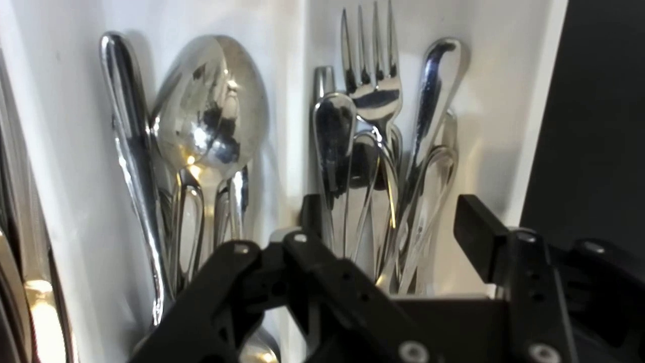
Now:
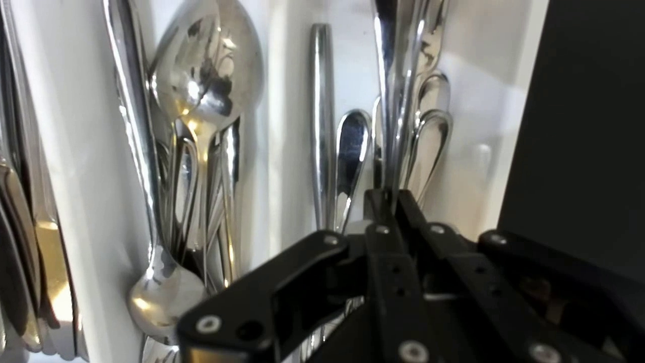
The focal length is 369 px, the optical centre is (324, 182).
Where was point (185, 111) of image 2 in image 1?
[190, 159]
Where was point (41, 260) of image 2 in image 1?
[32, 323]
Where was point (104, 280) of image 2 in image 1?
[107, 342]
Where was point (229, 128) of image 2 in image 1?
[236, 173]
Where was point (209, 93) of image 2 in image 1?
[218, 139]
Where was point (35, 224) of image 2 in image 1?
[24, 285]
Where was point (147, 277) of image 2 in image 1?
hidden
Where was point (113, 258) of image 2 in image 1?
[116, 316]
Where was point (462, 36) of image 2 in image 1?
[467, 74]
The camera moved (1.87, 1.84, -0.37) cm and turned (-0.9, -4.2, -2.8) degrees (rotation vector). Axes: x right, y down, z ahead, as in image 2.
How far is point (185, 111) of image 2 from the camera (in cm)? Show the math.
In image 1: (190, 159)
Lens distortion: small
With the camera's turn undone = (190, 159) rotated by (0.9, 4.2, 2.8) degrees = (221, 148)
Shift in y = 148 − 111 = 37 px
Pixels from centre = 148 − 182 = -34 px
Depth = (focal length × move down − pixels from centre × move ahead) / shift = (369 × 1.84 − (-34) × (-0.37)) / 37 = (678.96 − 12.58) / 37 = 666.38 / 37 = 18.0 cm
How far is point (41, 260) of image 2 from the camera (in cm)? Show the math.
In image 1: (32, 323)
Lens distortion: small
With the camera's turn undone = (32, 323) rotated by (0.9, 4.2, 2.8) degrees = (69, 296)
Shift in y = 296 − 260 = 36 px
Pixels from centre = 296 − 182 = 114 px
Depth = (focal length × move down − pixels from centre × move ahead) / shift = (369 × 1.84 − 114 × (-0.37)) / 36 = (678.96 − (-42.18)) / 36 = 721.14 / 36 = 20.0 cm
